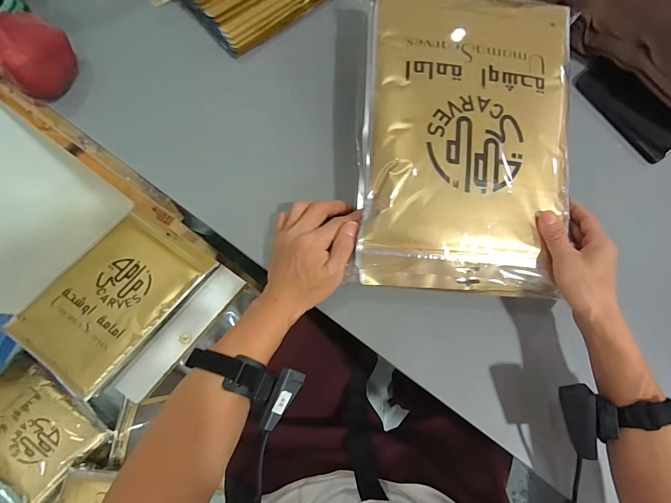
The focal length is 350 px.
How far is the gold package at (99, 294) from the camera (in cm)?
74.5
